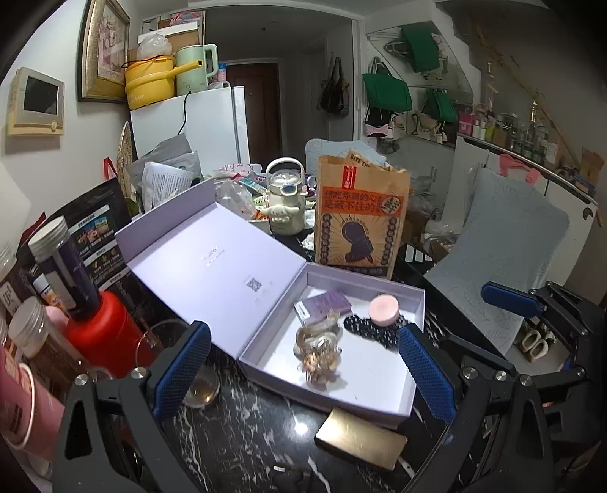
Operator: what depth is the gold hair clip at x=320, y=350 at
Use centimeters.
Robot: It's roughly 26.3 cm from the lens.
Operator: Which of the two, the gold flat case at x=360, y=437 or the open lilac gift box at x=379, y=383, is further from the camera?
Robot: The open lilac gift box is deeper.
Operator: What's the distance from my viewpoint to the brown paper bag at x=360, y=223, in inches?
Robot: 14.1 in from the camera.
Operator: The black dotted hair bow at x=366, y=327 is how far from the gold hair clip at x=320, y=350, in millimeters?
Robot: Roughly 95 mm in a straight line.
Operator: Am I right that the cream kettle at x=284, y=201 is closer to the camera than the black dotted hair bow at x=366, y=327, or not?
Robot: Nope
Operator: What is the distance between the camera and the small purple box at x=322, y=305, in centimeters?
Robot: Depth: 36.9 cm.
